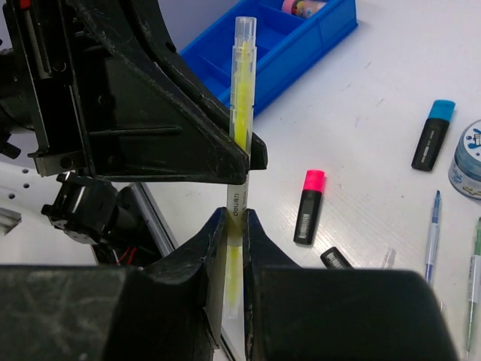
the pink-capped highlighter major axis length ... 10.4 cm
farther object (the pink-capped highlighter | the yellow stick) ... The pink-capped highlighter
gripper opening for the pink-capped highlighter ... 2.8 cm
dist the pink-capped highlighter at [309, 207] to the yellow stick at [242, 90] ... 29.1 cm
